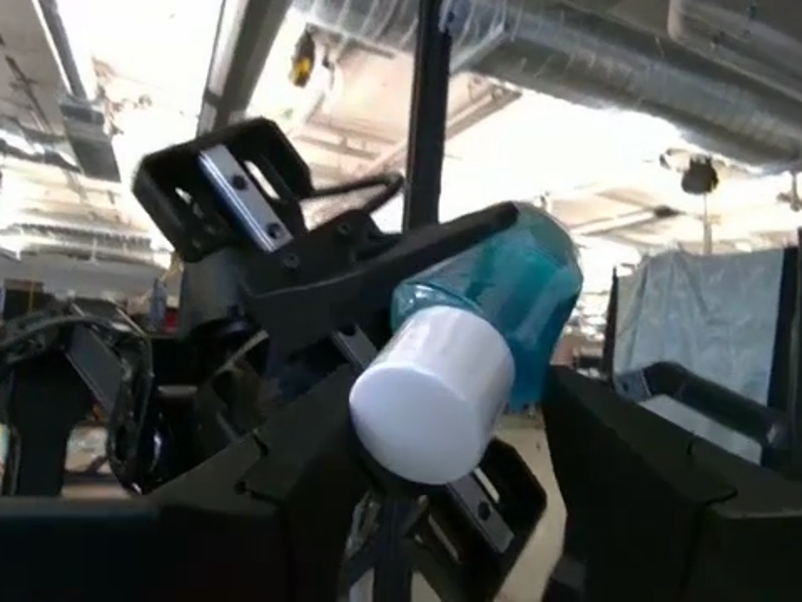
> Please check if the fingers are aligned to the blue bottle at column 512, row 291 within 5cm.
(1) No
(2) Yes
2
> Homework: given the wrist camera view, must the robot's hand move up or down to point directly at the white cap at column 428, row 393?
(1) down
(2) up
2
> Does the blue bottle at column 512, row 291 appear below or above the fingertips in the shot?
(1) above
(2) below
1
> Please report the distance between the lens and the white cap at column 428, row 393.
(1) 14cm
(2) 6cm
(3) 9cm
3
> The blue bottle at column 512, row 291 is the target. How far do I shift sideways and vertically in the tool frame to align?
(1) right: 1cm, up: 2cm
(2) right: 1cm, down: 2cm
1
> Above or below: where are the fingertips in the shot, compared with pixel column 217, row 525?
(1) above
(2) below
1
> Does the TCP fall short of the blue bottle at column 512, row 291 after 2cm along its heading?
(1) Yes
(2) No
2
